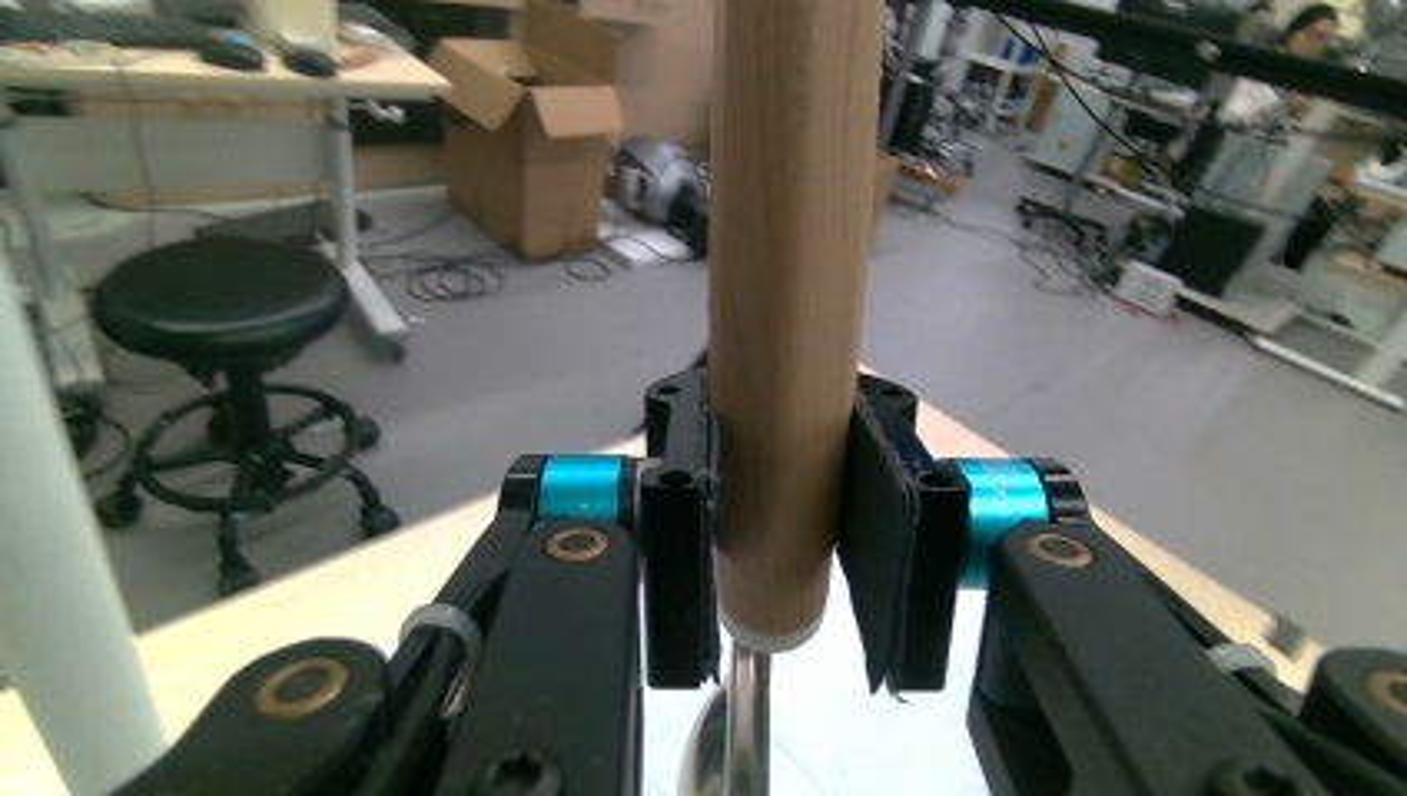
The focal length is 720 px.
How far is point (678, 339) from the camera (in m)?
2.04
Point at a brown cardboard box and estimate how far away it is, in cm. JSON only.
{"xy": [535, 114], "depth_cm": 196.8}
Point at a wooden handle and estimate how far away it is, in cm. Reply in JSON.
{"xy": [798, 44], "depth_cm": 7.6}
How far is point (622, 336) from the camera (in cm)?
199.8
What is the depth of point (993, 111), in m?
5.09
